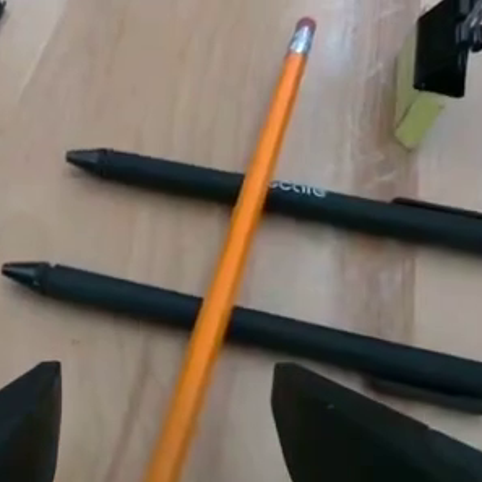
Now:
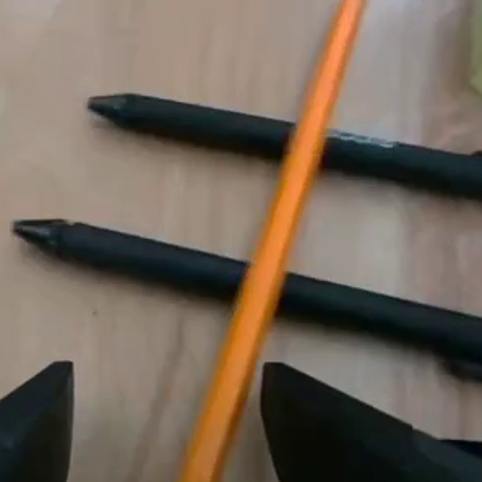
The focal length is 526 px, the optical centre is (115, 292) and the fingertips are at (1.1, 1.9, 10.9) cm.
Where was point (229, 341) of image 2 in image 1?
[186, 364]
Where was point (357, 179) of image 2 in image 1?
[297, 222]
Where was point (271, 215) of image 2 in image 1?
[223, 255]
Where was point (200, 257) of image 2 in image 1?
[162, 293]
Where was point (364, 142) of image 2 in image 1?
[301, 191]
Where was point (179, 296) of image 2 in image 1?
[145, 327]
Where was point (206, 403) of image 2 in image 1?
[167, 418]
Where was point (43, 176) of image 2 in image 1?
[28, 221]
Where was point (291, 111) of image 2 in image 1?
[242, 162]
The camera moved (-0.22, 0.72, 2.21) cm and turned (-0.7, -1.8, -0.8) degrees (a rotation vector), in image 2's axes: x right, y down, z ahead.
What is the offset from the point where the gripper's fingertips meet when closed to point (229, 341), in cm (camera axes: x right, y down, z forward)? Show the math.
Match in image 1: (186, 364)
Lens distortion: small
With the camera's turn undone = (186, 364) rotated by (0.7, 1.8, 0.8) degrees = (202, 359)
Parallax in x = 202 - 229 = -27 px
Pixels from centre = 202 - 115 = 87 px
Depth = (focal length * move right - pixels from centre * move ahead) / parallax = (526 * (-0.22) - 87 * 2.21) / (-27) = (-115.72 - 192.27) / (-27) = -307.99 / (-27) = 11.4 cm
Right of the camera = (x - centre x) * depth / focal length = (229 - 115) * 11.4 / 526 = 2.5 cm
Down from the camera = (y - centre y) * depth / focal length = (341 - 292) * 11.4 / 526 = 1.1 cm
From the fingertips = (right, down, depth) - fingertips = (2.5, 1.1, 11.4) - (1.1, 1.9, 10.9) = (1.4, -0.8, 0.5) cm
Between the fingers? maybe
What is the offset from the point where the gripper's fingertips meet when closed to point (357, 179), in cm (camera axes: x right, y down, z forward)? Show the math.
Match in image 1: (297, 222)
Lens distortion: small
With the camera's turn undone = (297, 222) rotated by (0.7, 1.8, 0.8) degrees = (317, 217)
Parallax in x = 317 - 357 = -40 px
Pixels from centre = 317 - 115 = 202 px
Depth = (focal length * move right - pixels from centre * move ahead) / parallax = (526 * (-0.22) - 202 * 2.21) / (-40) = (-115.72 - 446.42) / (-40) = -562.14 / (-40) = 14.1 cm
Right of the camera = (x - centre x) * depth / focal length = (357 - 115) * 14.1 / 526 = 6.5 cm
Down from the camera = (y - centre y) * depth / focal length = (179 - 292) * 14.1 / 526 = -3.0 cm
From the fingertips = (right, down, depth) - fingertips = (6.5, -3.0, 14.1) - (1.1, 1.9, 10.9) = (5.4, -4.9, 3.2) cm
Between the fingers? no
